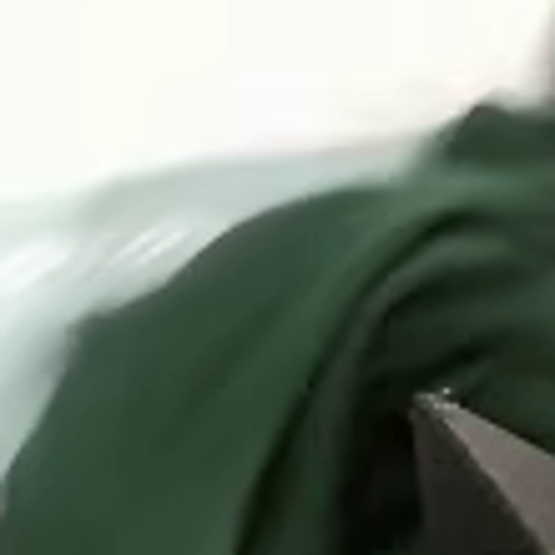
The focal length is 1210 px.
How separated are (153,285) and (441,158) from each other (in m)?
0.106

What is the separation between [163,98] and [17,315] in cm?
6.7

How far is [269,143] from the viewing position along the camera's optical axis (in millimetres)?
330

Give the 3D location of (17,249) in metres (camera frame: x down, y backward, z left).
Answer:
(-0.007, -0.289, 0.062)

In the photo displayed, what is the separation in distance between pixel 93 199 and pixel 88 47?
0.037 m

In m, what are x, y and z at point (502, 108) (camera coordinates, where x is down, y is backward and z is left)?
(-0.052, -0.379, -0.069)

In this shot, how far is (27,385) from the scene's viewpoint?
0.295 metres

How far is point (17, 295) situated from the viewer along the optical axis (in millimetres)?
290

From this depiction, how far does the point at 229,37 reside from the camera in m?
0.316

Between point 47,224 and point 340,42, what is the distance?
102 mm

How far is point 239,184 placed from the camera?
326 millimetres

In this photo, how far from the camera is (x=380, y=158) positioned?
356 mm

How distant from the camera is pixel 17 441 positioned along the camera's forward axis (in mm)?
296

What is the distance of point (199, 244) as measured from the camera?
0.321m

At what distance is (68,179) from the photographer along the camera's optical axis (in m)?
0.294

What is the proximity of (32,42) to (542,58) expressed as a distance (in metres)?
0.178

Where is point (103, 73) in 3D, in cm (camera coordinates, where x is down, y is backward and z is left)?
(-5.0, -29.5, 4.3)
